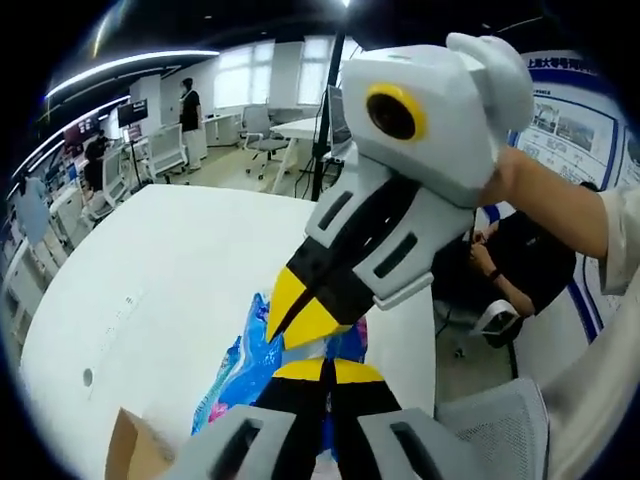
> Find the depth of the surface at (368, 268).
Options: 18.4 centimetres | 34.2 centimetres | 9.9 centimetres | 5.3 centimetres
9.9 centimetres
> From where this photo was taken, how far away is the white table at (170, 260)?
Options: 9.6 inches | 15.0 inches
15.0 inches
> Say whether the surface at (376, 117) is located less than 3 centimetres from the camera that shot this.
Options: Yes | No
No
